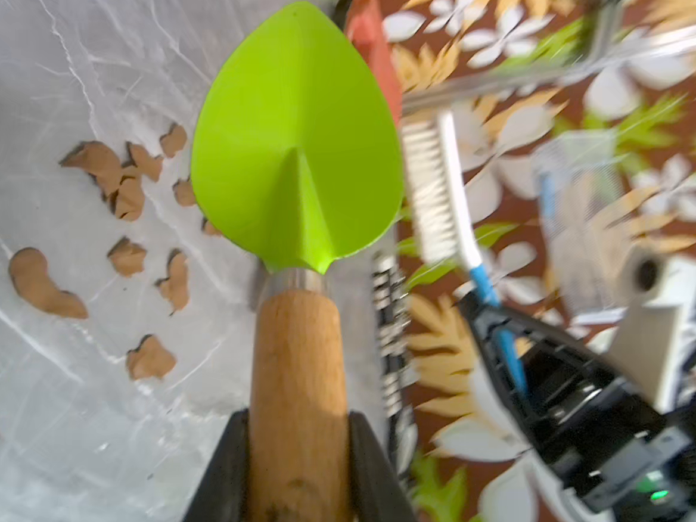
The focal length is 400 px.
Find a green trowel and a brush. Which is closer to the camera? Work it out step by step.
Green trowel: pixel (295, 159), depth ≈ 13.1 cm
Brush: pixel (442, 223), depth ≈ 23.7 cm
Depths: 13.1 < 23.7
Answer: green trowel
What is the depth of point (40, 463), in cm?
18.2
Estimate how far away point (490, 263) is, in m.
0.77
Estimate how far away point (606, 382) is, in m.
0.22
